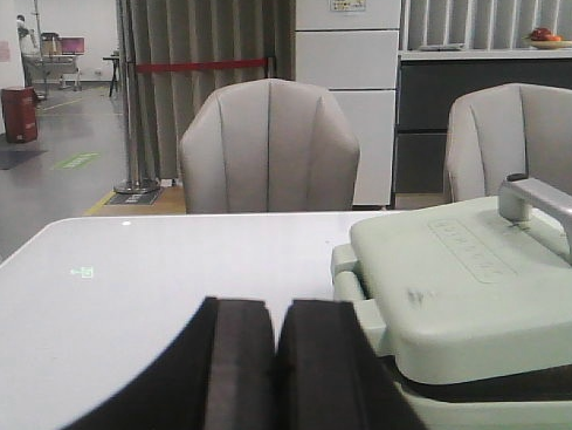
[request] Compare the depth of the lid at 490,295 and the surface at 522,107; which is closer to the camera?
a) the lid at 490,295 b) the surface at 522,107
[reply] a) the lid at 490,295
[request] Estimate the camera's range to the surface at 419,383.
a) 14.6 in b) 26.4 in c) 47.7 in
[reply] a) 14.6 in
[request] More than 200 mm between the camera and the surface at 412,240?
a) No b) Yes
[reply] b) Yes
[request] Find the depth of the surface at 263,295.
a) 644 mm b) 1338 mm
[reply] a) 644 mm
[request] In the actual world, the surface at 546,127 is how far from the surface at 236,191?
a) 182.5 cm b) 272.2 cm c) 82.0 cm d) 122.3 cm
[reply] c) 82.0 cm
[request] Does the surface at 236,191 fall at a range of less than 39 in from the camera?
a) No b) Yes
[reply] a) No
